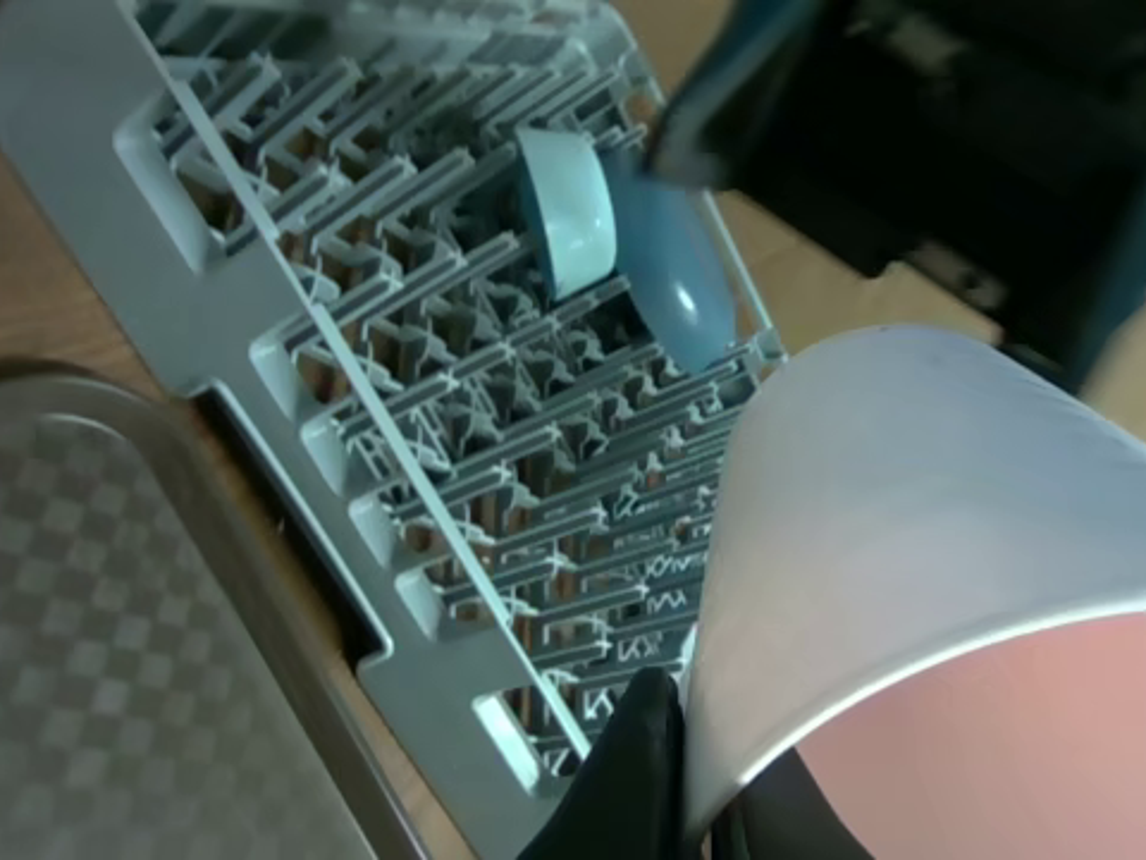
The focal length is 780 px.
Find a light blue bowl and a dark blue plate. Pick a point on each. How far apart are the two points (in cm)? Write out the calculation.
Light blue bowl: pixel (571, 204), depth ≈ 49.9 cm
Dark blue plate: pixel (691, 271), depth ≈ 59.9 cm
Difference across the image ≈ 8.0 cm
Depth difference = 59.9 − 49.9 = 10.0 cm
Straight-line distance = √(difference across the image² + depth difference²) = √(8.0² + 10.0²) = 12.8 cm
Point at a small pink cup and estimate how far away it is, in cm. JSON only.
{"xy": [999, 550], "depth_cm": 6.1}
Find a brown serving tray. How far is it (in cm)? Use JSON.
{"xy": [65, 624], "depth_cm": 29.0}
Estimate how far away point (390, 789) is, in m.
0.37
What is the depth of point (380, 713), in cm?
38.6
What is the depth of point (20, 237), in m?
0.32
